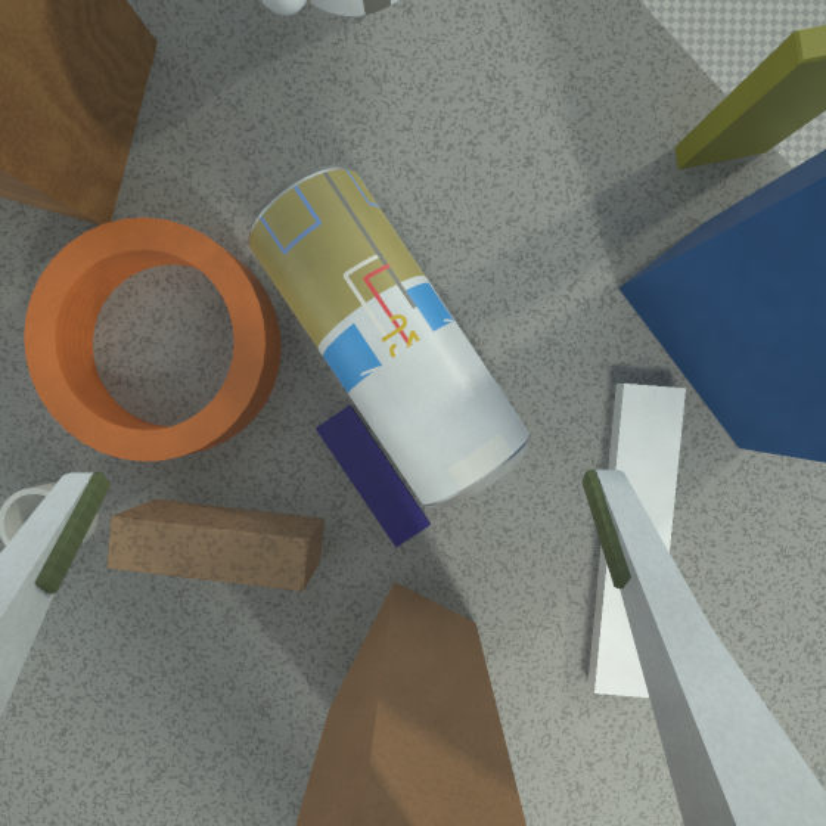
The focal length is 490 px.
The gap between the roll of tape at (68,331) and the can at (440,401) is 0.8 cm.
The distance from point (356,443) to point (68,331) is 13.5 cm.
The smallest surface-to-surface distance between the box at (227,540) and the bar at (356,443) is 2.1 cm.
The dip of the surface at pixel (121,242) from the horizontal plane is 1 deg.
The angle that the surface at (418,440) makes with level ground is 27 deg.
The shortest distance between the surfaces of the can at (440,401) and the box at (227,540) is 4.5 cm.
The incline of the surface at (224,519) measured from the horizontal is 90 deg.
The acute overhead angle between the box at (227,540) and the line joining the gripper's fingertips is 7 deg.
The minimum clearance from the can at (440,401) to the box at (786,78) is 12.7 cm.
